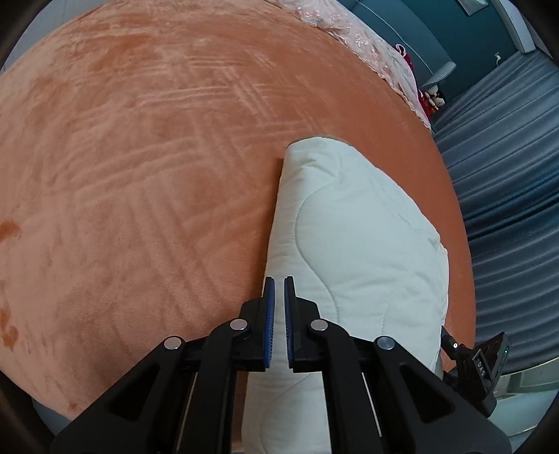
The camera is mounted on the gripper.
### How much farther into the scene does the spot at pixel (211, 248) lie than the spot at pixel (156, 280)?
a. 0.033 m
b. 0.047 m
a. 0.033 m

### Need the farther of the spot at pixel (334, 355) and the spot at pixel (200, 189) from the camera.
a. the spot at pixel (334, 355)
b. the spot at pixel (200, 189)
b. the spot at pixel (200, 189)

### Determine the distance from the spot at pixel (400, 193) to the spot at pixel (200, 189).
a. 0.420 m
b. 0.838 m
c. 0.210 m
c. 0.210 m

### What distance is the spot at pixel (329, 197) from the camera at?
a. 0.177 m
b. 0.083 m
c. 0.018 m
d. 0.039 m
a. 0.177 m

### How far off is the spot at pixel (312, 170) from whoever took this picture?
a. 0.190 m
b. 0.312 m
a. 0.190 m

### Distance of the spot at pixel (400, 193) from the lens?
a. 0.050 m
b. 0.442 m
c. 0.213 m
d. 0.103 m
c. 0.213 m

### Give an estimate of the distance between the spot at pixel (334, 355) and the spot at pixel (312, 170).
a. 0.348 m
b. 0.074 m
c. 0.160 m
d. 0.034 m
c. 0.160 m

